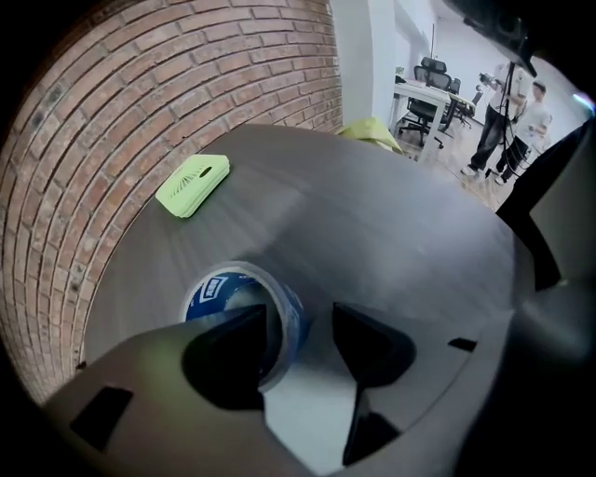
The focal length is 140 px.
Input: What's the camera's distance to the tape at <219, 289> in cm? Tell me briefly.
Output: Roughly 11.1 centimeters from the viewpoint.
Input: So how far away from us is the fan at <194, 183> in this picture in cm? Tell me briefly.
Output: The camera is 19.5 centimeters from the fan at <194, 183>.
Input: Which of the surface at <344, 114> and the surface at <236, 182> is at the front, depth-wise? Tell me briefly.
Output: The surface at <236, 182>, I think.
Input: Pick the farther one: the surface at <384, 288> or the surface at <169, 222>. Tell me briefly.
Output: The surface at <169, 222>, I'd say.
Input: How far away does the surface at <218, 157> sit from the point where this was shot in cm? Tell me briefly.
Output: 21.5 centimeters, roughly.
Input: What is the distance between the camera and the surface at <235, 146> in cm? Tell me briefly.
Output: About 29.6 centimeters from the camera.
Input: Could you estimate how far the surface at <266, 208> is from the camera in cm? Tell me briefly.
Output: Estimated at 17.3 centimeters.
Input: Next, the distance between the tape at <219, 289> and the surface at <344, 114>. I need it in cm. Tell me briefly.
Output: That's roughly 107.6 centimeters.
